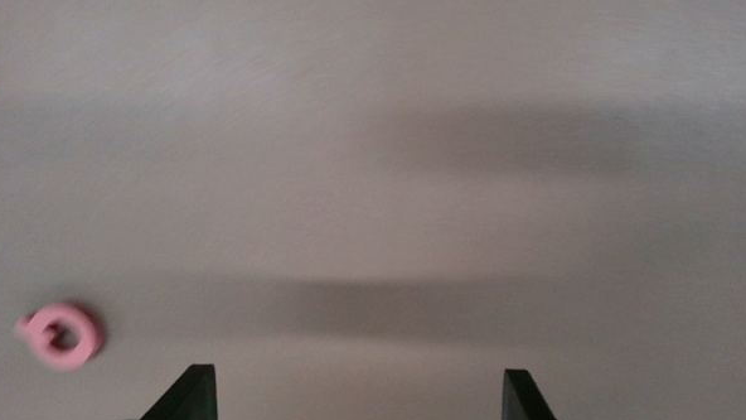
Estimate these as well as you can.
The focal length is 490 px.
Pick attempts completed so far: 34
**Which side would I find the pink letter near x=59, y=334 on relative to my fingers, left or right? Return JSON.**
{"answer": "left"}

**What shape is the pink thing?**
a ring with a short tail

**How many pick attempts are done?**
34 pick attempts have been completed.

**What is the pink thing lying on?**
a plain greyish-beige surface

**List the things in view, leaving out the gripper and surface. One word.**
letter

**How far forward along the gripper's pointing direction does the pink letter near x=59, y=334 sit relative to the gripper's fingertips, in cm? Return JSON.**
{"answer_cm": 8.2}

